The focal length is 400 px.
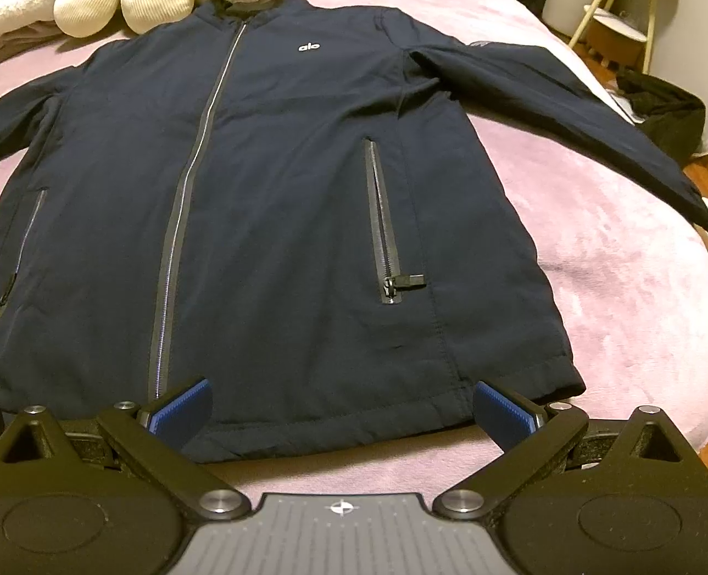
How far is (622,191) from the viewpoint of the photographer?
0.365 meters

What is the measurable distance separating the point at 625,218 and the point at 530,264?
0.199 meters

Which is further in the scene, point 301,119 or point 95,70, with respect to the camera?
point 95,70

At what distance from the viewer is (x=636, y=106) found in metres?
1.402

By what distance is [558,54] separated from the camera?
0.578m

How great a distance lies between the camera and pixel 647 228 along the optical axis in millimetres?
342

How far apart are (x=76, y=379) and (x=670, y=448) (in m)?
0.285

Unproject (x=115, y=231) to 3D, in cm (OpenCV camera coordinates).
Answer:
(-17.7, -4.2, 26.6)

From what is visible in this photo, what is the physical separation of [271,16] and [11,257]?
469 mm

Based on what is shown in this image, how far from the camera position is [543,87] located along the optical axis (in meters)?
0.381

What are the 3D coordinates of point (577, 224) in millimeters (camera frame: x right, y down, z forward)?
(209, -58, 337)

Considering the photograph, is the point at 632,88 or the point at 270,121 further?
the point at 632,88

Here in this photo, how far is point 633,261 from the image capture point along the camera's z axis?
0.321m

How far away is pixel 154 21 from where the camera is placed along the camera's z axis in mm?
561

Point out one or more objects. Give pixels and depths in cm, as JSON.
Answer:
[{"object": "pocket zips", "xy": [383, 219], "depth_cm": 27.7}, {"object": "sleeves", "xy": [556, 99], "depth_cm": 37.9}, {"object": "small white logo", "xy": [309, 47], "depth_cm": 43.5}]

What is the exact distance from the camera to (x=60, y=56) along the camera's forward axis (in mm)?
566

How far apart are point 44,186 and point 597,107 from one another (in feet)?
1.957

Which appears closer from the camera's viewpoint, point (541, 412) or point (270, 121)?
point (541, 412)
